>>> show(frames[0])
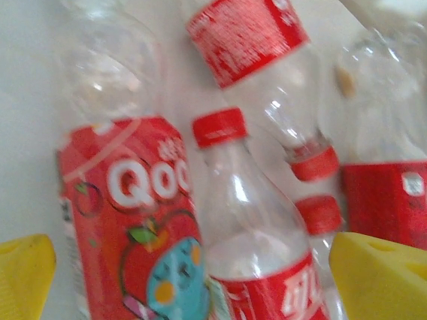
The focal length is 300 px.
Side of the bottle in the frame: left.
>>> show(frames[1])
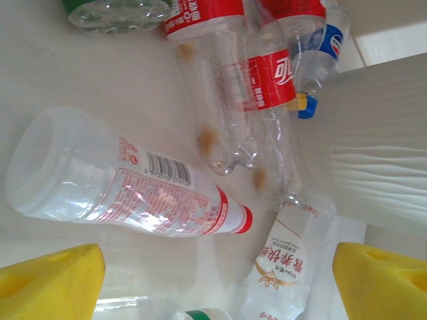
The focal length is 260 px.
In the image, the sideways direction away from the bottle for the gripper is right.
